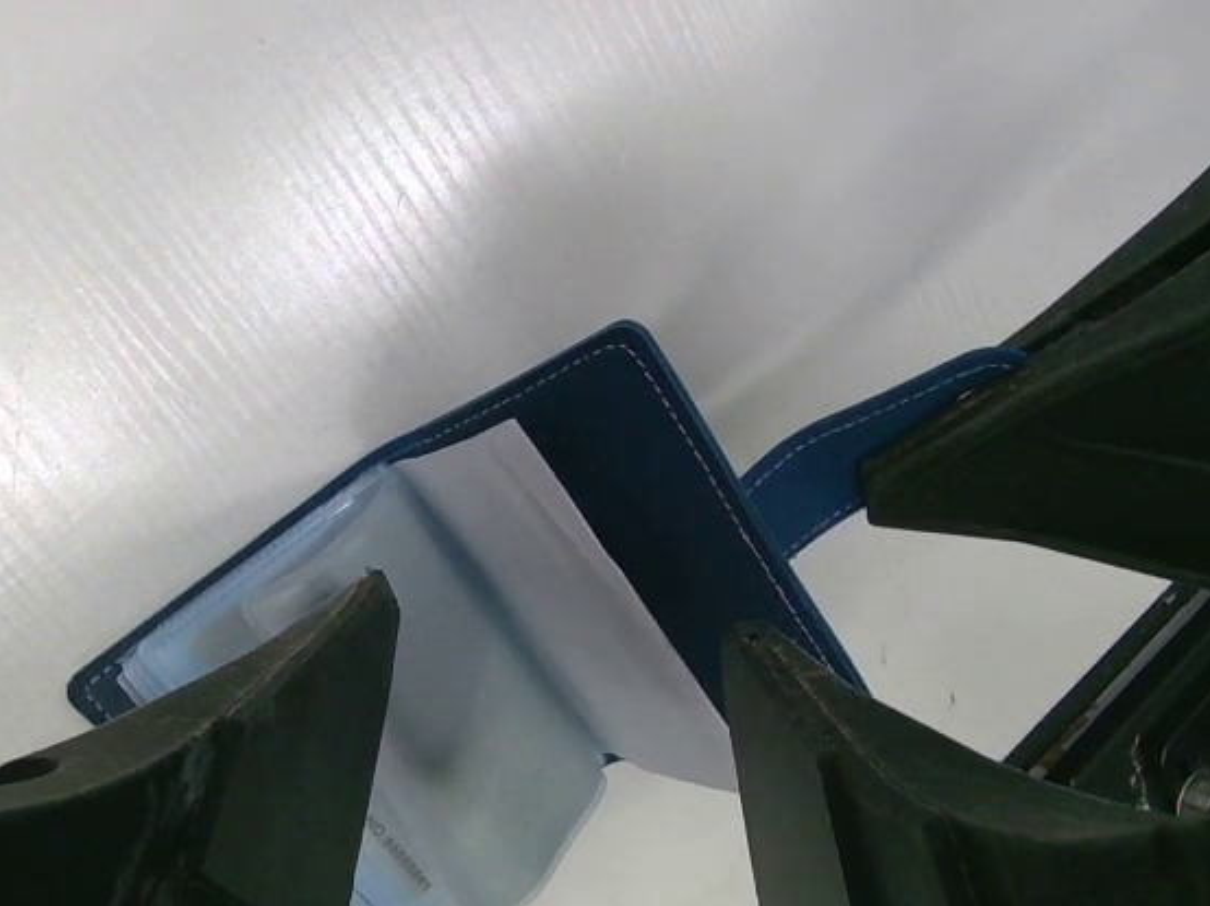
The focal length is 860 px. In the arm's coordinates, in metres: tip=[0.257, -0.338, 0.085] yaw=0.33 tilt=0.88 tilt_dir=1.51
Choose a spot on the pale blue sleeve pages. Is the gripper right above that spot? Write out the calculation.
Pale blue sleeve pages: pixel (470, 656)
Going straight down, the gripper lands at: (481, 603)
Gap right in the image ≈ -0.003 m
Gap up in the image ≈ -0.012 m
Image right, in the arm's axes = (cos(yaw), sin(yaw)) = (cos(0.33), sin(0.33)) = (0.946, 0.324)
Image up, in the arm's axes = (-sin(yaw), cos(yaw)) = (-0.324, 0.946)
Move = gap right · image right + gap up · image up = -0.003 · (0.946, 0.324) + (-0.012) · (-0.324, 0.946) = (0.001, -0.012) m
New position = tip + move = (0.257, -0.338) + (0.001, -0.012) = (0.258, -0.350) m
Distance to move = √(0.001² + (-0.012)²) = 0.012 m
Lined up (within 0.02 m)? 0.012 < 0.02, so yes
